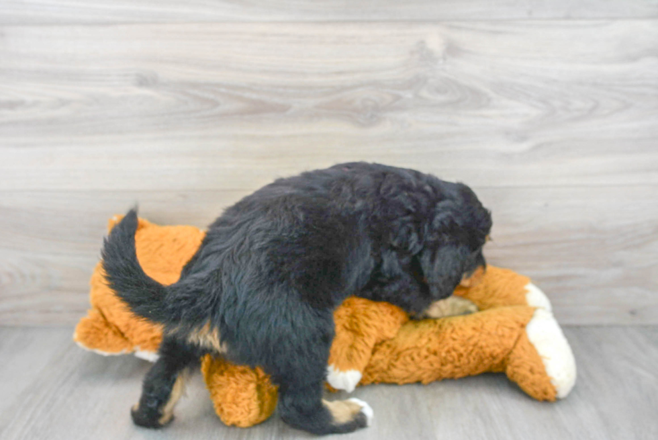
the plush fox toy long side (inches): 19.7
